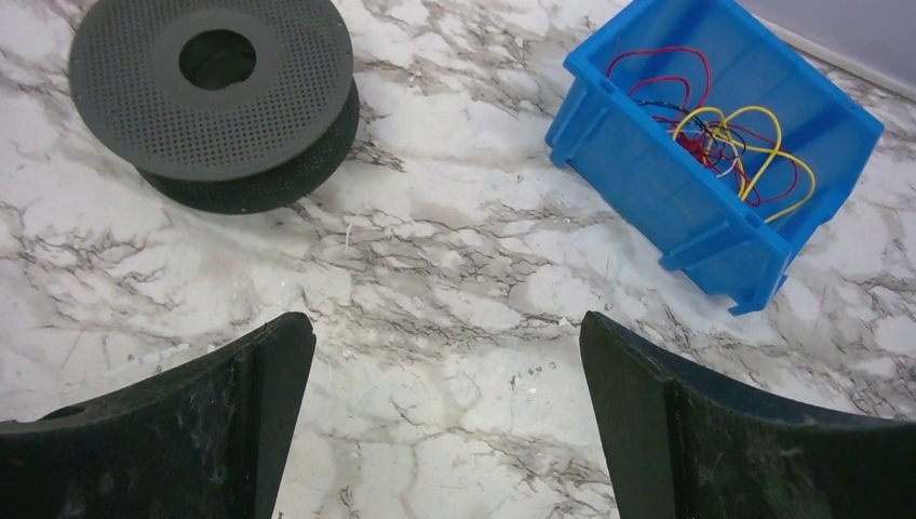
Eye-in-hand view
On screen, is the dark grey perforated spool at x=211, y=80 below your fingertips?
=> No.
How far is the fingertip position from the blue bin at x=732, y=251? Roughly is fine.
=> 278 millimetres.
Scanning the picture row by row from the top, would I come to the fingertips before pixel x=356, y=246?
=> No.
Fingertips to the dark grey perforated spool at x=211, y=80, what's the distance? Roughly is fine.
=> 333 millimetres.
